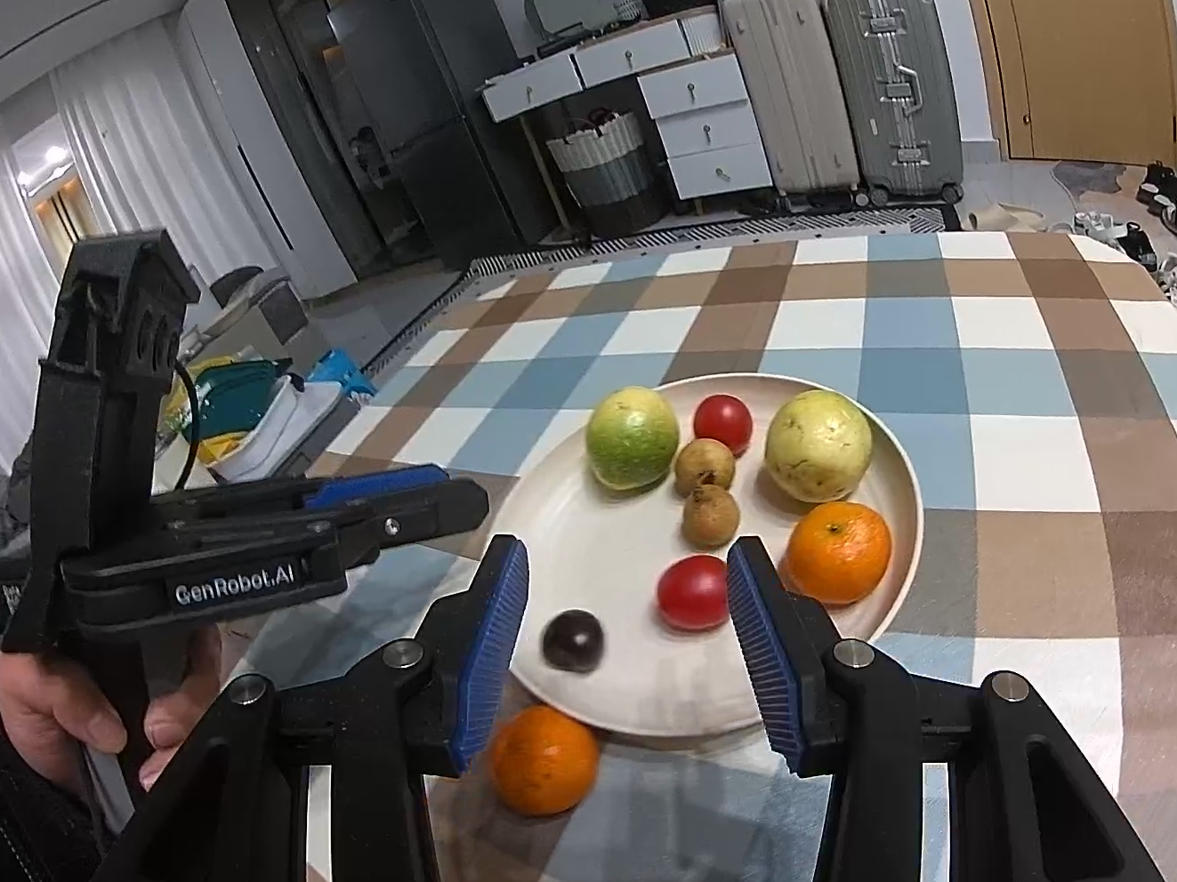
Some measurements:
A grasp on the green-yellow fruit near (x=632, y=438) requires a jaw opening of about 5 centimetres.
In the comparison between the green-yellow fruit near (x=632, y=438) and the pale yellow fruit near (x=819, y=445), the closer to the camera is the pale yellow fruit.
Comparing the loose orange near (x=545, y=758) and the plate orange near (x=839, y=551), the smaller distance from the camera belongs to the loose orange.
